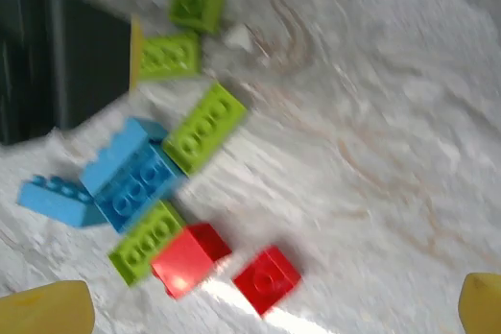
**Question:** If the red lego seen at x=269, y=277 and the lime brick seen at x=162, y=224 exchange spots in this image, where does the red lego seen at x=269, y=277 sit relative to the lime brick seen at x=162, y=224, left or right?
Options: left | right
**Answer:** left

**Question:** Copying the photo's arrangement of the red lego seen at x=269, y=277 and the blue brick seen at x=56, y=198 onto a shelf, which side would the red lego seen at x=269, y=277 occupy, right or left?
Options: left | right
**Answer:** right

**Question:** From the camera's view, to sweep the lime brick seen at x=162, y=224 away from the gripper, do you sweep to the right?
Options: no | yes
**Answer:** no

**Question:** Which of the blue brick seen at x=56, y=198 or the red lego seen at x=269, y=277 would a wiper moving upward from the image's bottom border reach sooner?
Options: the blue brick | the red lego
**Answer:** the red lego

